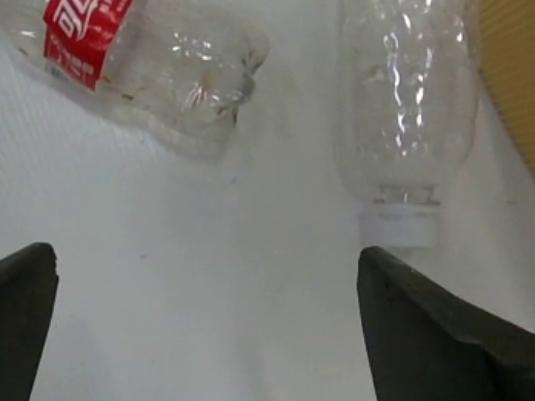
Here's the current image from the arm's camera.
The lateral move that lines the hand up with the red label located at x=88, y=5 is 5.4 cm to the left.
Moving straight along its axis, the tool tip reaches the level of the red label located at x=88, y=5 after 14.0 cm.
